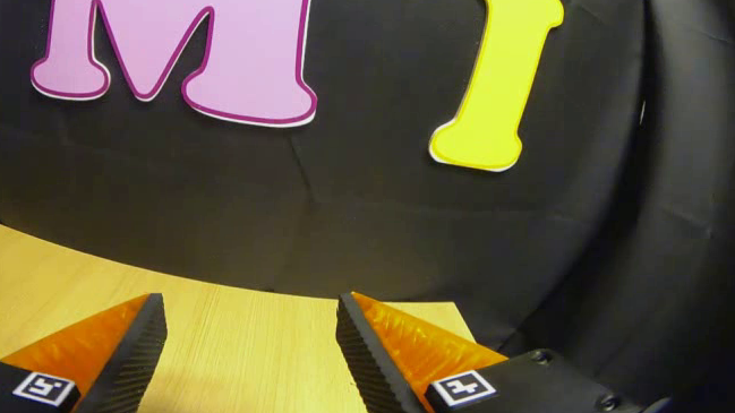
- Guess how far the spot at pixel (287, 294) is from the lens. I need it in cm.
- 65.7 cm
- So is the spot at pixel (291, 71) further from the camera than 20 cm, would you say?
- yes
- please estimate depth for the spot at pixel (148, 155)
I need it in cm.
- 43.7 cm
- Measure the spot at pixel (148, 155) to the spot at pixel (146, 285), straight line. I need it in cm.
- 27.3 cm
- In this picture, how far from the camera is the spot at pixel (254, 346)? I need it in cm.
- 51.6 cm
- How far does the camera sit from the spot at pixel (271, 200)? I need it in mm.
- 523 mm
